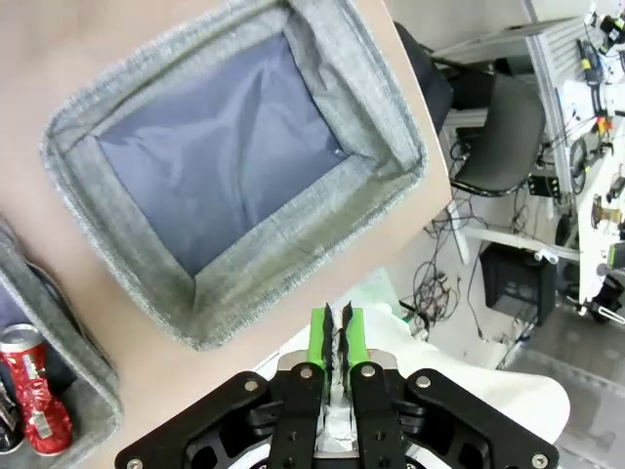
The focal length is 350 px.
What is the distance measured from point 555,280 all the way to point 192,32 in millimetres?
2296

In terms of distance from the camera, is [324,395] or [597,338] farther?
[597,338]

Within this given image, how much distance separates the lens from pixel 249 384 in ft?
0.34

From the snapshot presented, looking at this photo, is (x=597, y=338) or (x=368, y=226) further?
(x=597, y=338)

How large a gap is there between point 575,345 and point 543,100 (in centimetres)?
251.6

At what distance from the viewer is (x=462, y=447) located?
0.270 ft

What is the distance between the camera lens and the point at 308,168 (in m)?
0.37

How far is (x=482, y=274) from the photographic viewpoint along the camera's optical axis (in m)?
2.12

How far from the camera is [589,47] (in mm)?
1109

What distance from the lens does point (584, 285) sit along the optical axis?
1219 millimetres

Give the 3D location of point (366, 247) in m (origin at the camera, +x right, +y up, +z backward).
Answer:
(0.062, -0.010, -0.433)

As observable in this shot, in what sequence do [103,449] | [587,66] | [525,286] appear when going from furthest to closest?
[525,286] > [587,66] > [103,449]

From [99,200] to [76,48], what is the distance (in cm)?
14.4

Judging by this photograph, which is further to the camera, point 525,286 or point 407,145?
point 525,286

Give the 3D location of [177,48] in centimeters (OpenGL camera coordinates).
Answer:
(-10.6, 14.6, -22.8)

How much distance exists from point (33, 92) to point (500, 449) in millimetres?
378

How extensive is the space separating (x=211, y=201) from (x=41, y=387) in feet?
0.79

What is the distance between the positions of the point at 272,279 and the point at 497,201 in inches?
84.46

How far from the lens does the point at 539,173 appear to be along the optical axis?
3.896 ft

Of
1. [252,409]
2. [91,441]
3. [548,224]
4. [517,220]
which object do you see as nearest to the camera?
[252,409]

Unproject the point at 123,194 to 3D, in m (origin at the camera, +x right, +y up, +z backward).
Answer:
(-0.168, 0.039, -0.276)

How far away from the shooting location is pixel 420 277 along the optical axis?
181.0 cm

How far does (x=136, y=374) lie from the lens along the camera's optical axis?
316 mm
